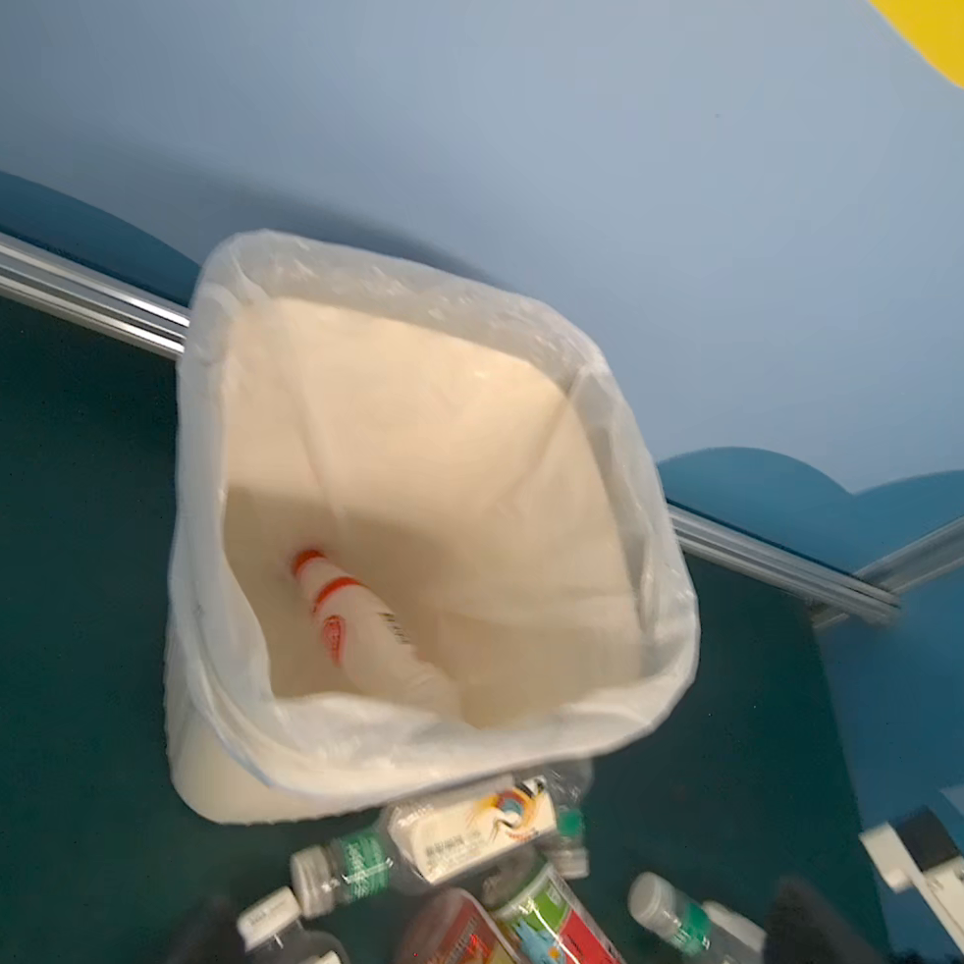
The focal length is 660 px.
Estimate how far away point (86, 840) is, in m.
0.414
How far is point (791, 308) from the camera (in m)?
0.540
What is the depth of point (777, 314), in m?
0.546
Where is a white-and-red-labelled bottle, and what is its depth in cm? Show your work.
Pixel: (365, 640)
Endpoints: (341, 668), (396, 619)
Span in the image = √((396 − 341)² + (668 − 619)²) = 74 px
Real span ≈ 4.9 cm
Depth = focal length × real span ÷ span in the image = 660 × 4.9 ÷ 74 = 43.7 cm
